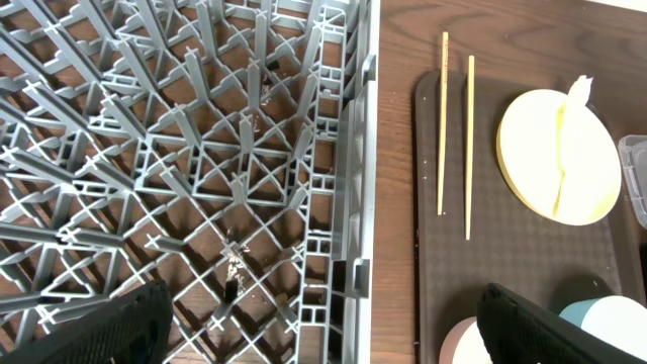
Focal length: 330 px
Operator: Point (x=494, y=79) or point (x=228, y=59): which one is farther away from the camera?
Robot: point (x=494, y=79)
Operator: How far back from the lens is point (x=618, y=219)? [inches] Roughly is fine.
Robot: 17
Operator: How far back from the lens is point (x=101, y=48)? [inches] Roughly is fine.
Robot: 14
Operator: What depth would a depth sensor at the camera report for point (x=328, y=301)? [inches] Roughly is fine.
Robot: 13
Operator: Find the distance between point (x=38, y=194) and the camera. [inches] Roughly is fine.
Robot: 11
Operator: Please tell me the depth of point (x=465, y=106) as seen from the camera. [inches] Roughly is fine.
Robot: 17
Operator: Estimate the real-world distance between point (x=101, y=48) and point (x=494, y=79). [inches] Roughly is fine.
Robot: 19
